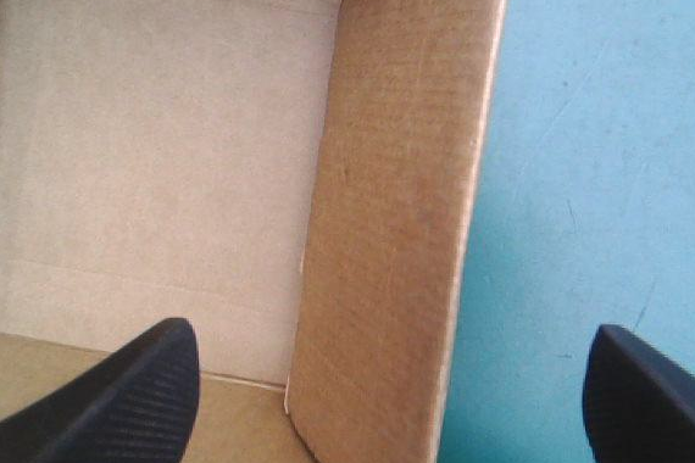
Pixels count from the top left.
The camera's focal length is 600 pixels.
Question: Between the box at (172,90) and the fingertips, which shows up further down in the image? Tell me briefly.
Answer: The fingertips are further down in the image.

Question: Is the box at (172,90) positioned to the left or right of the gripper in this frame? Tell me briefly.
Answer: Looks like left.

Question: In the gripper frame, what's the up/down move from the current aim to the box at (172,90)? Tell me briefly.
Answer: Looks like 2.5 cm up.

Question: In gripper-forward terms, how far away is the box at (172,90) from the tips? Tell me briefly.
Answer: Estimated 17.3 cm.

